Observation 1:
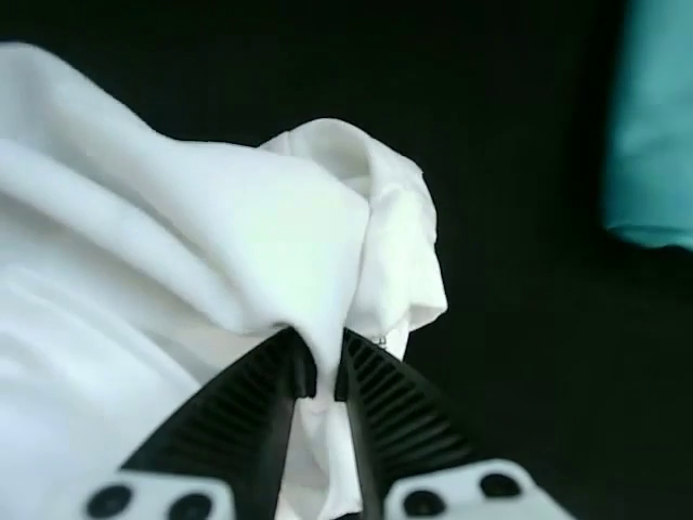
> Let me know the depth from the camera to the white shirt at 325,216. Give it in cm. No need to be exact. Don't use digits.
Fourteen centimetres.
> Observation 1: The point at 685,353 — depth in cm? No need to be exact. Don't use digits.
Eighteen centimetres.
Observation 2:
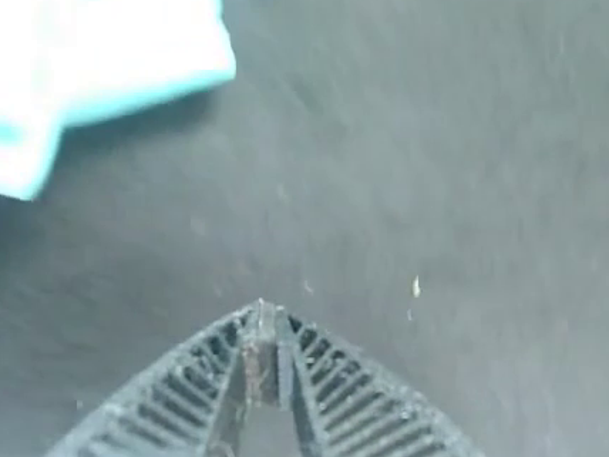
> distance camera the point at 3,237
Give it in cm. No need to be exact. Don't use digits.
Seventeen centimetres.
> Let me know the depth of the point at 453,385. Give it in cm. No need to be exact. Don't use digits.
Eighteen centimetres.
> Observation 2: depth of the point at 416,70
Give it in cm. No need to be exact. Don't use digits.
Eighteen centimetres.
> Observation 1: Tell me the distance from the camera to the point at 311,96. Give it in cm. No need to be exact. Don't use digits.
Sixteen centimetres.
